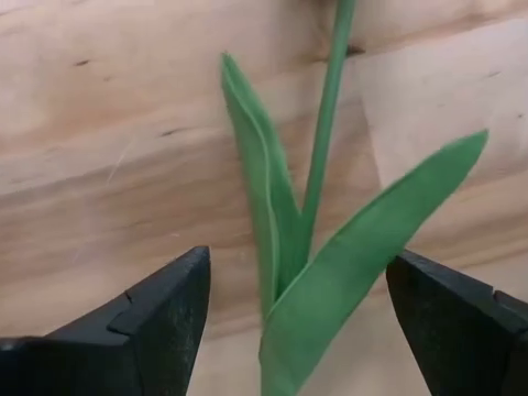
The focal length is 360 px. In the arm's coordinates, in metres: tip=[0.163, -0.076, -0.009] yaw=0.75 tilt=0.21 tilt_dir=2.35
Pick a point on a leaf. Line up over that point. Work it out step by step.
Leaf: at (316, 304)
Spot straight below the gripper: (305, 259)
Error right in the picture ~ 0.001 m
Error up in the picture ~ -0.005 m
Picture right, in the arm's axes = (cos(yaw), sin(yaw)) = (cos(0.75), sin(0.75)) = (0.732, 0.682)
Picture up, in the arm's axes = (-sin(yaw), cos(yaw)) = (-0.682, 0.732)
Move = error right * picture right + error up * picture up = 0.001 * (0.732, 0.682) + (-0.005) * (-0.682, 0.732) = (0.004, -0.003) m
New position = tip + move = (0.163, -0.076) + (0.004, -0.003) = (0.167, -0.079) m
Length of the move = sqrt(0.004**2 + (-0.003)**2) = 0.005 m
Lined up already (within 0.02 m)? 0.005 < 0.02, so yes
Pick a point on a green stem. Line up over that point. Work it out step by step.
Green stem: at (321, 149)
Spot straight below the gripper: (305, 259)
Error right in the picture ~ 0.004 m
Error up in the picture ~ 0.034 m
Picture right, in the arm's axes = (cos(yaw), sin(yaw)) = (cos(0.75), sin(0.75)) = (0.732, 0.682)
Picture up, in the arm's axes = (-sin(yaw), cos(yaw)) = (-0.682, 0.732)
Move = error right * picture right + error up * picture up = 0.004 * (0.732, 0.682) + 0.034 * (-0.682, 0.732) = (-0.020, 0.028) m
New position = tip + move = (0.163, -0.076) + (-0.020, 0.028) = (0.143, -0.048) m
Length of the move = sqrt((-0.020)**2 + 0.028**2) = 0.034 m
Lined up already (within 0.02 m)? 0.034 >= 0.02, so no
